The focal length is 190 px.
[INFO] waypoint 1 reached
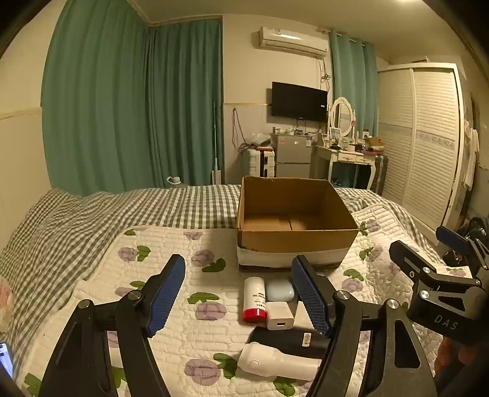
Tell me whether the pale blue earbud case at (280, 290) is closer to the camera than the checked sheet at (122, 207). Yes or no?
Yes

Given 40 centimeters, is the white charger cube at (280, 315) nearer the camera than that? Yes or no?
Yes

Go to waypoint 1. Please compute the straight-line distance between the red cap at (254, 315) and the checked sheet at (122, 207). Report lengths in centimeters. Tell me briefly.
Around 46.9 centimeters.

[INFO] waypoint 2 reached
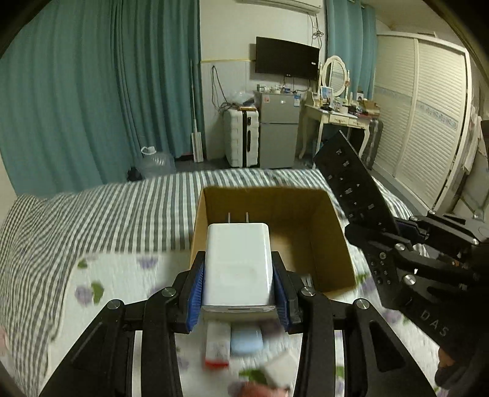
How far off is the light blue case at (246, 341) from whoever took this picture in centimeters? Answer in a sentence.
I'd estimate 23.2 centimeters.

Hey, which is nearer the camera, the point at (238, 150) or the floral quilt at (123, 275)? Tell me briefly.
The floral quilt at (123, 275), by the look of it.

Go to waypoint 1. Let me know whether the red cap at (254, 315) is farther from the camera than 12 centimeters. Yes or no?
Yes

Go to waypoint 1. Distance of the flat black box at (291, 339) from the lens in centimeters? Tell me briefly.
Approximately 20.9 centimeters.

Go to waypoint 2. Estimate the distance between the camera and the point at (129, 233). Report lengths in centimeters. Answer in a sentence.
That's 35.5 centimeters.

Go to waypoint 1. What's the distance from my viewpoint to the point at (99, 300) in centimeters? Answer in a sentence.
The camera is 20.3 centimeters from the point at (99, 300).

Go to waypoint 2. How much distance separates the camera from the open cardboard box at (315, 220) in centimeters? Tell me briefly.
Somewhere near 34.9 centimeters.

